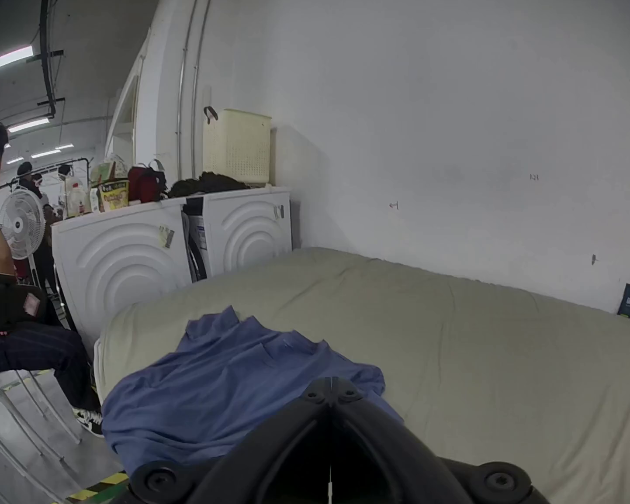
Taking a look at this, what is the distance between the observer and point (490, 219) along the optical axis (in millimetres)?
886

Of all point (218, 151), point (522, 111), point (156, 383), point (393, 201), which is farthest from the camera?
point (218, 151)

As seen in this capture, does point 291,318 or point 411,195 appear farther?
point 411,195

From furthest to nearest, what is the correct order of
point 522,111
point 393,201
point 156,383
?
point 393,201 → point 522,111 → point 156,383

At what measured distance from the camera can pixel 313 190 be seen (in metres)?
1.503

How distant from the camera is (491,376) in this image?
1.209ft

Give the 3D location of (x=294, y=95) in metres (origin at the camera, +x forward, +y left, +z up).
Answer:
(1.440, 0.150, 1.034)

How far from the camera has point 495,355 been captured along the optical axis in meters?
0.427

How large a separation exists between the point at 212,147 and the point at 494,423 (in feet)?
5.511

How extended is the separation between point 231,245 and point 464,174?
1.123 metres

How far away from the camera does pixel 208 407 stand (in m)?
0.351

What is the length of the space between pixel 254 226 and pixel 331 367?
96.3cm

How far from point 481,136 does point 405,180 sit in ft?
1.376

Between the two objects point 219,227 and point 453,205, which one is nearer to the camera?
point 453,205

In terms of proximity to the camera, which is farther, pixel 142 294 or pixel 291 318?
pixel 142 294

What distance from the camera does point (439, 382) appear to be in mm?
383

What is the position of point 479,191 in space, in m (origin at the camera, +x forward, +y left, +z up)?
(0.901, -0.699, 0.276)

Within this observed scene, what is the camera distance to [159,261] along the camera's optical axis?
35.27 inches

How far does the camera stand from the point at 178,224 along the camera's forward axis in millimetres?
953

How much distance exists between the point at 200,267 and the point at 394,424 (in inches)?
46.45

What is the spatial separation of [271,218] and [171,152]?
1076 mm

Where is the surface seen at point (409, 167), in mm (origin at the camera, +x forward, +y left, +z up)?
(1093, -442, 415)

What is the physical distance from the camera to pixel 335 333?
574mm
